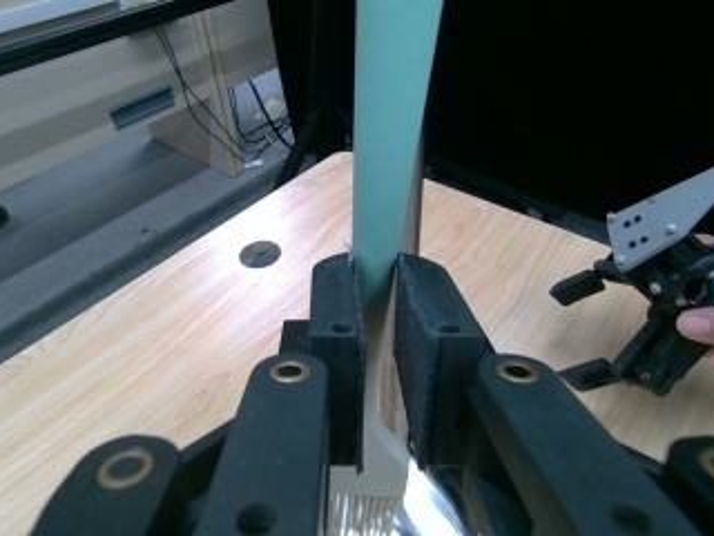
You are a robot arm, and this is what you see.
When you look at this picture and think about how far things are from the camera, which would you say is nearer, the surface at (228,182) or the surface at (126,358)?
surface at (126,358)
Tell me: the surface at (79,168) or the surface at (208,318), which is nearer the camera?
surface at (208,318)
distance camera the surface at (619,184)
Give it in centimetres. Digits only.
87
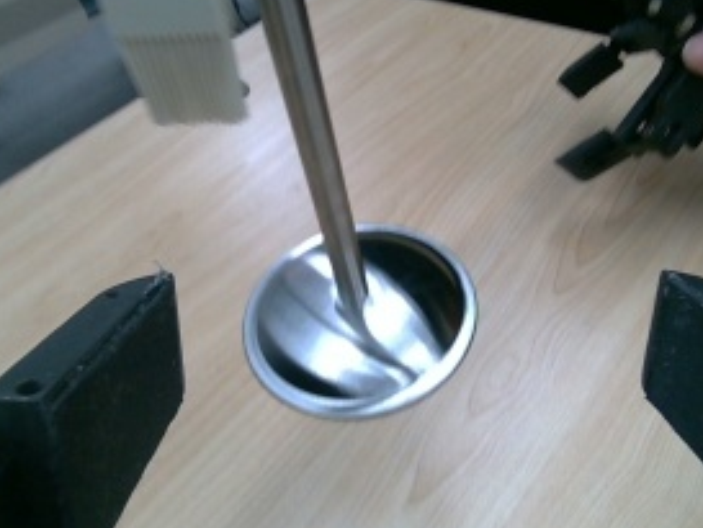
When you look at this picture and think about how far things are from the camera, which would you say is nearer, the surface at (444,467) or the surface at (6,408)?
surface at (6,408)
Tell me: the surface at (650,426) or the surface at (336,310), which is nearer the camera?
surface at (650,426)
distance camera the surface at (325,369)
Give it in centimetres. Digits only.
33
